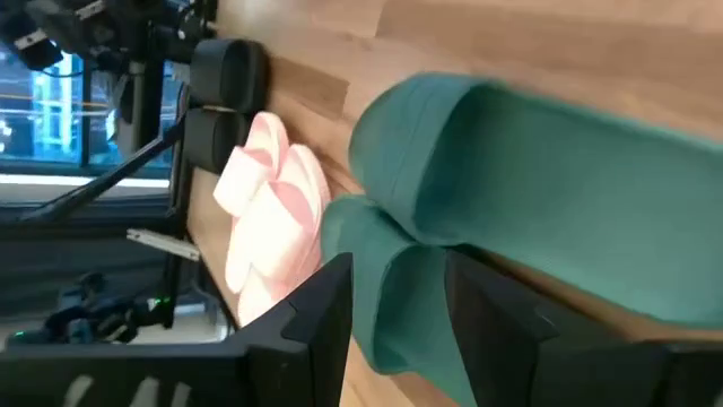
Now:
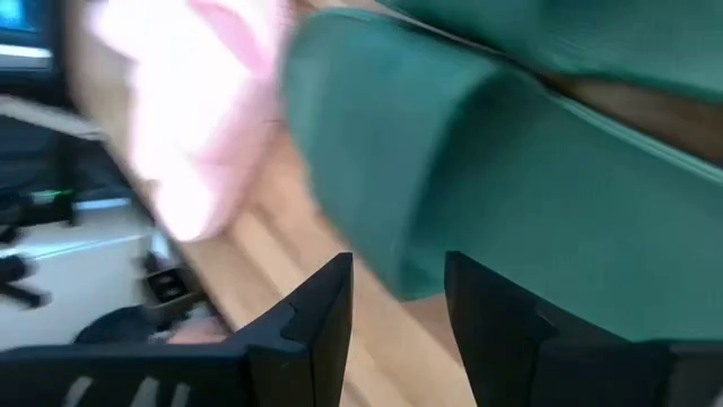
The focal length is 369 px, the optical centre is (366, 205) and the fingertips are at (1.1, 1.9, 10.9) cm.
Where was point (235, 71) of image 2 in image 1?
[294, 227]
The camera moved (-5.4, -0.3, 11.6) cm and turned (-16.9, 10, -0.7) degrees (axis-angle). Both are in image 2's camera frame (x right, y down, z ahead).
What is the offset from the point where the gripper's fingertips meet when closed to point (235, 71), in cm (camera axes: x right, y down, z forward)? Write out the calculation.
In image 1: (294, 227)
Lens distortion: small
Corrected for the turn = (294, 227) rotated by (16.9, -10, 0.7) degrees = (221, 113)
Disparity in y = 113 − 71 = 42 px
Pixels from centre = 113 − 205 = -92 px
Depth = (focal length × move down − pixels from centre × move ahead) ÷ disparity = (369 × (-0.3) − (-92) × 11.6) ÷ 42 = (-110.7 − (-1067.2)) ÷ 42 = 956.5 ÷ 42 = 22.8 cm
Right of the camera = (x − centre x) × depth ÷ focal length = (235 − 366) × 22.8 ÷ 369 = -8.1 cm
Down from the camera = (y − centre y) × depth ÷ focal length = (71 − 205) × 22.8 ÷ 369 = -8.3 cm
From the fingertips = (right, down, depth) − fingertips = (-8.1, -8.3, 22.8) − (1.1, 1.9, 10.9) = (-9.2, -10.2, 11.9) cm
Is that point where the fingertips would close? no
